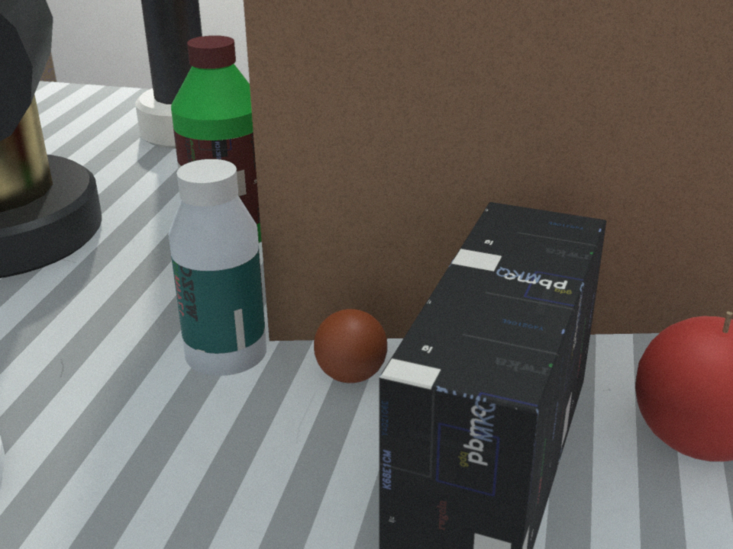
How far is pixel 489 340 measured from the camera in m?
0.35

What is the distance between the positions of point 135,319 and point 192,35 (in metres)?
0.31

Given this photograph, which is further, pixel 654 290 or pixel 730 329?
pixel 654 290

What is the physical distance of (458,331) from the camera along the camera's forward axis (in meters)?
0.35

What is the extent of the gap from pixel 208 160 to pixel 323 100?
69 mm

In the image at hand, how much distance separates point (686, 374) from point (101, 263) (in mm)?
383

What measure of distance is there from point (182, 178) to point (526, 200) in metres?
0.18

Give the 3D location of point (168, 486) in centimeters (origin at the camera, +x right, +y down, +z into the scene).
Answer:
(-9.3, 9.9, 41.9)

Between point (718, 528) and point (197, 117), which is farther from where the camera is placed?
point (197, 117)

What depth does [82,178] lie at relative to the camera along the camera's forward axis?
2.098ft

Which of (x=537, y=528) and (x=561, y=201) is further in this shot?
(x=561, y=201)

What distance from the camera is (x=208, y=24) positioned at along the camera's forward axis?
238.4 centimetres

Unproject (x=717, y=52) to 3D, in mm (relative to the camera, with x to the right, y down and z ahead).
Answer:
(173, -109, 442)

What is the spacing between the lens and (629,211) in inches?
19.10

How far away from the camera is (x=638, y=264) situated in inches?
19.77

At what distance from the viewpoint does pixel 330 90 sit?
0.45 metres

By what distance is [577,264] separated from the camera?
0.40 metres

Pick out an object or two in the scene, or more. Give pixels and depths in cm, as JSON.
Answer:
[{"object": "ball", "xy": [350, 346], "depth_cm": 46.2}]
